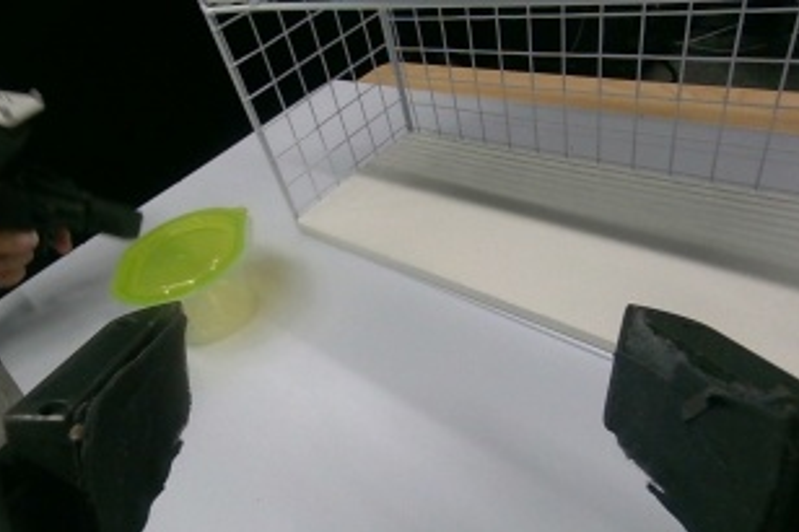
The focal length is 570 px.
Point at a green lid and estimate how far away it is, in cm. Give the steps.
Position in the image: (182, 253)
Edges: (112, 291), (247, 224)
Apparent span = sqrt((247 - 112)^2 + (291 - 224)^2) = 151 px
Real span: about 10.5 cm
Depth = focal length * real span / apparent span = 570 * 10.5 / 151 = 39.6 cm
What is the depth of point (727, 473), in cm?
7.0
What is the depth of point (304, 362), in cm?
37.7
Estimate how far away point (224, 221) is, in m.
0.420
